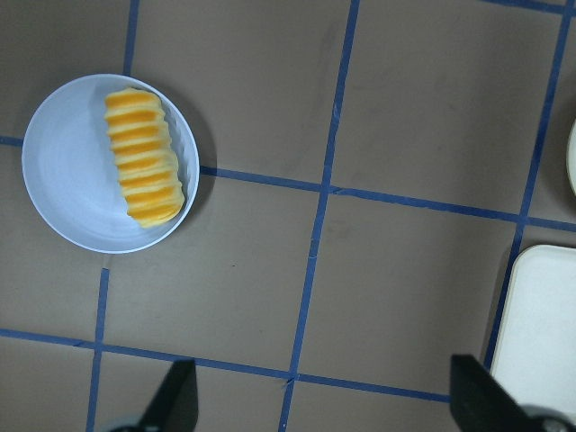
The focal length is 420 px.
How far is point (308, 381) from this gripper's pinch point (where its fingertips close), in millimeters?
401

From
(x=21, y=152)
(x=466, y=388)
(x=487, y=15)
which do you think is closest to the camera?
(x=466, y=388)

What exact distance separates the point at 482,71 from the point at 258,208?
0.30 m

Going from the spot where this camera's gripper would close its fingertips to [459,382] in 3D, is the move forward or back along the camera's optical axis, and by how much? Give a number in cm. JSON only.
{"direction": "back", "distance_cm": 2.3}

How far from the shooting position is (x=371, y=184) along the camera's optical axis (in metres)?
0.49

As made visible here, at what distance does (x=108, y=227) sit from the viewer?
1.645ft

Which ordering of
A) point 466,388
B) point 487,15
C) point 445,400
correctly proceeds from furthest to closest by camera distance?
point 445,400 > point 487,15 > point 466,388

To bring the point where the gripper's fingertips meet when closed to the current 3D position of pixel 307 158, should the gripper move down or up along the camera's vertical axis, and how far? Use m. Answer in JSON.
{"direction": "up", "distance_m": 0.125}

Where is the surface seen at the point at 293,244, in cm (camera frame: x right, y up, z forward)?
(0.5, -3.4, 50.6)

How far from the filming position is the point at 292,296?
0.52 metres

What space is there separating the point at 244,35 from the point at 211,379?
418mm

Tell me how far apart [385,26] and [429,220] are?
0.23 meters

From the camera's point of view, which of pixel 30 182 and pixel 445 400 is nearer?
pixel 30 182

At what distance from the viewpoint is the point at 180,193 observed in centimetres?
47.3

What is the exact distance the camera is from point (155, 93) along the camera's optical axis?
0.46 m

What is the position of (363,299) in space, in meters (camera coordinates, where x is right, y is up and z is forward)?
(0.090, -0.102, 0.515)

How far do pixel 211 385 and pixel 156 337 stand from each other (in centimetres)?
9.3

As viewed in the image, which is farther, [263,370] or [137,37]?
[263,370]

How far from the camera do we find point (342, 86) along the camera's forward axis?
18.83 inches

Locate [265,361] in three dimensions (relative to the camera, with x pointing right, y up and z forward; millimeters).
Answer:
(-31, -183, 527)

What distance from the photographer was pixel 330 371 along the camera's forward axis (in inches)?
20.80

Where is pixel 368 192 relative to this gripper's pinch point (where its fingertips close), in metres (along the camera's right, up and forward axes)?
(0.081, 0.086, 0.336)

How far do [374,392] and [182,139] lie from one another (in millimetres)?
393

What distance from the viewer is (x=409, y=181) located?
1.619 ft

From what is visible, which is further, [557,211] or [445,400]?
[445,400]

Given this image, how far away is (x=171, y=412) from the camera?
11.6 centimetres

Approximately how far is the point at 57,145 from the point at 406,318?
1.526 ft
